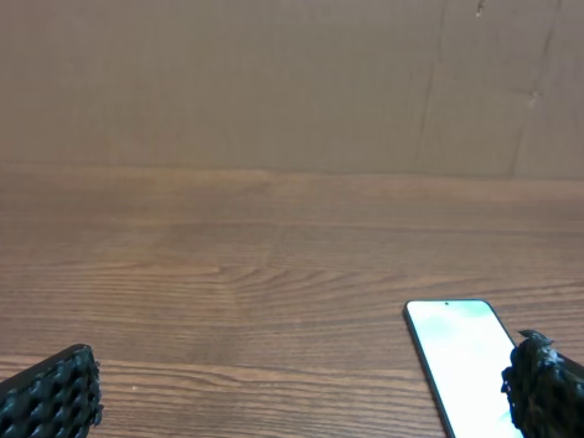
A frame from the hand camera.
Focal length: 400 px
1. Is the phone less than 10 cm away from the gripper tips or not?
No
